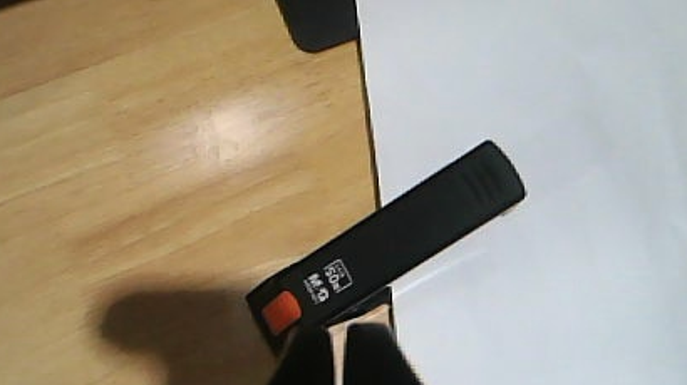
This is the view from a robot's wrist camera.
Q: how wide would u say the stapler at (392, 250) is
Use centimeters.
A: 3.2
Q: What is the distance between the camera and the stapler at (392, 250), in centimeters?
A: 38.1
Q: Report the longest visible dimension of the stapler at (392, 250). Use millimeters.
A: 146
